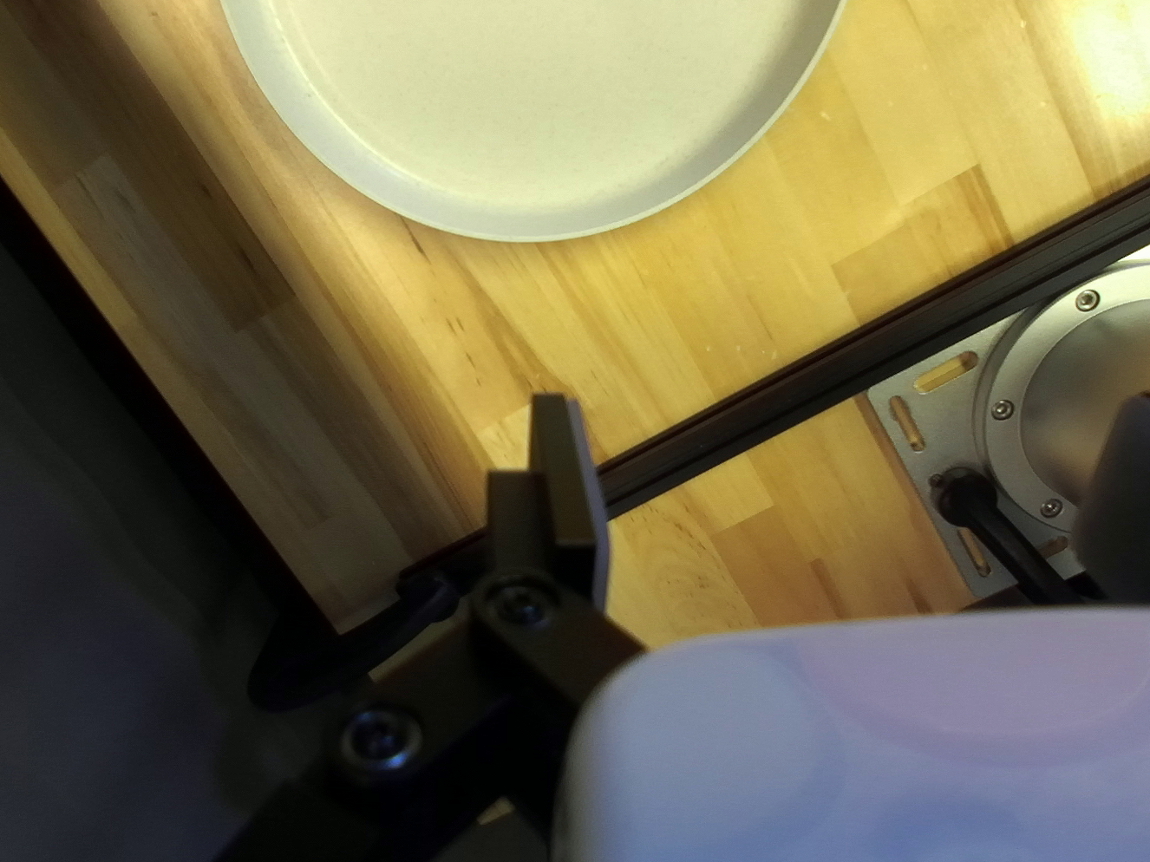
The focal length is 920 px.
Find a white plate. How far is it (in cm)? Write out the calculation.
Position in the image: (525, 88)
Edge pixels: (265, 94), (793, 94)
Apparent span = 793 - 265 = 528 px
Real span: about 21.2 cm
Distance from the camera = focal length * real span / apparent span = 920 * 21.2 / 528 = 36.9 cm
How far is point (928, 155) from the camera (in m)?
0.385
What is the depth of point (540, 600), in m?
0.104
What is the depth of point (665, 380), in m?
0.425
